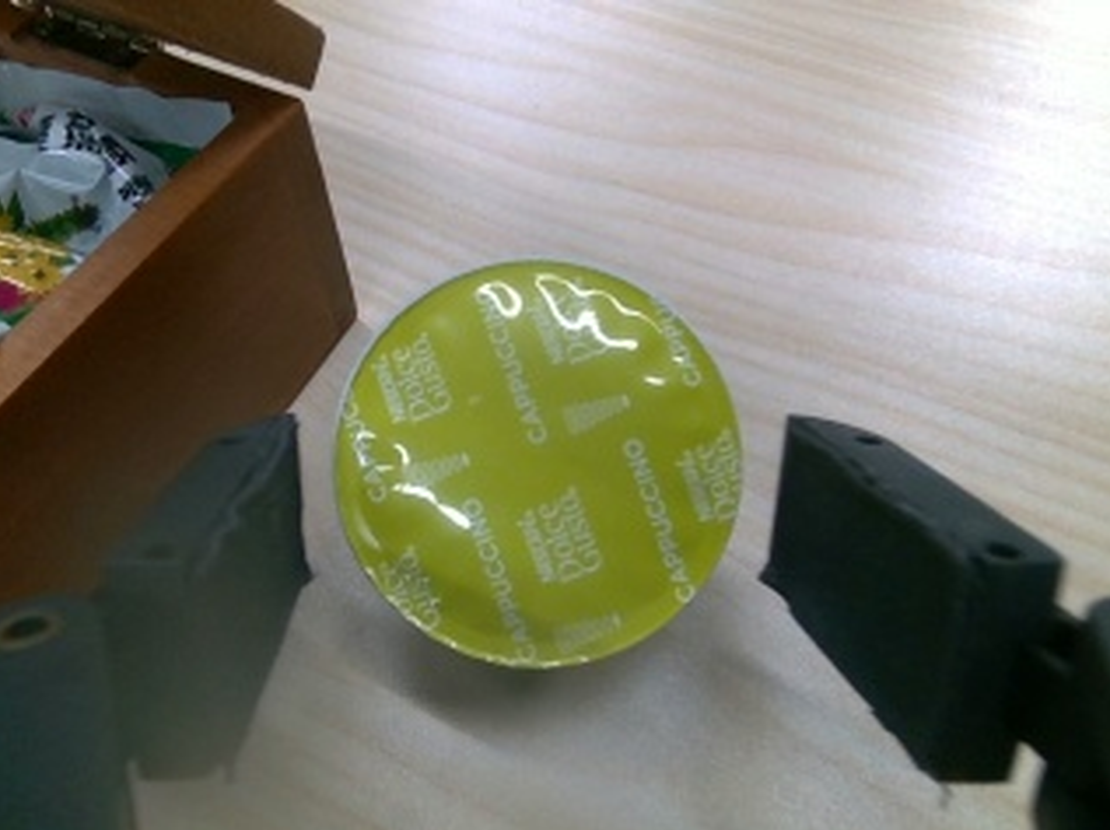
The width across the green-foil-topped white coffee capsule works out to 4.7cm.
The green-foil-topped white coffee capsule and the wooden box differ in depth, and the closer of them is the green-foil-topped white coffee capsule.
